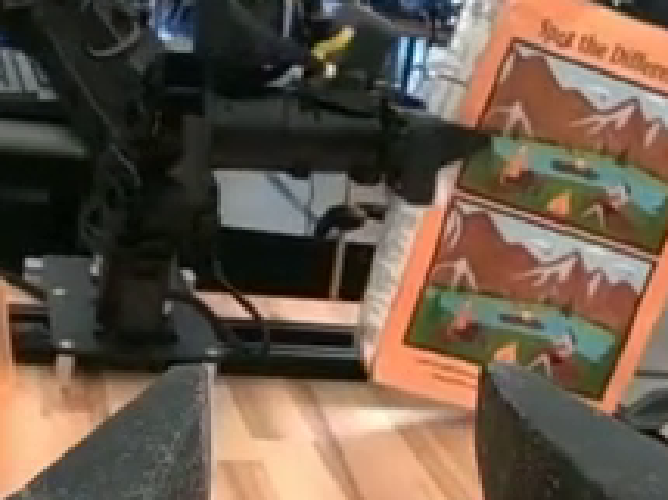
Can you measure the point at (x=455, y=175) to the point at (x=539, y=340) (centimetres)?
14.1
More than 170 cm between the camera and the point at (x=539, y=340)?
no
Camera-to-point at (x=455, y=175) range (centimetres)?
69.1
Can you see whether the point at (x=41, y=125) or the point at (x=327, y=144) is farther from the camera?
point at (x=41, y=125)
